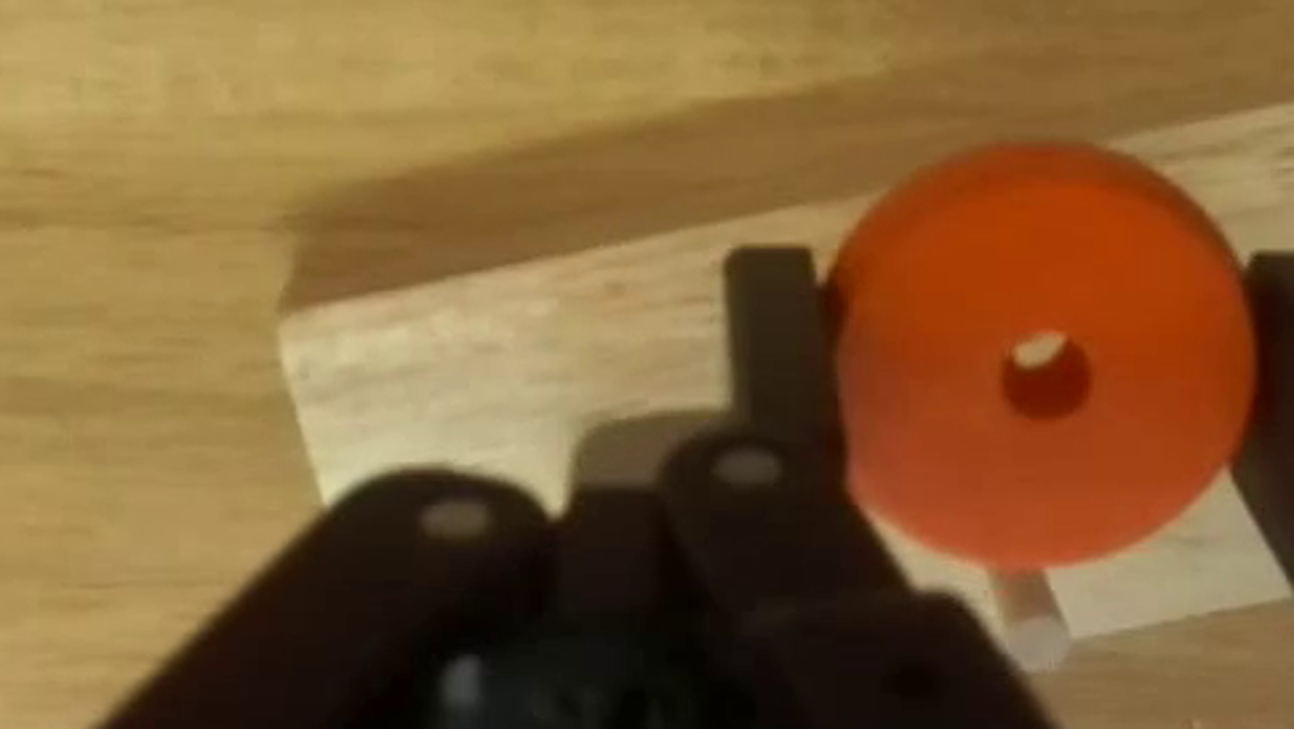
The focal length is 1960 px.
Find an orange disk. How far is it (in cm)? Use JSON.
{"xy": [1041, 460], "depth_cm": 15.9}
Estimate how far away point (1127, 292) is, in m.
0.157
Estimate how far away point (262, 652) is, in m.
0.105
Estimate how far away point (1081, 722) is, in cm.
22.2
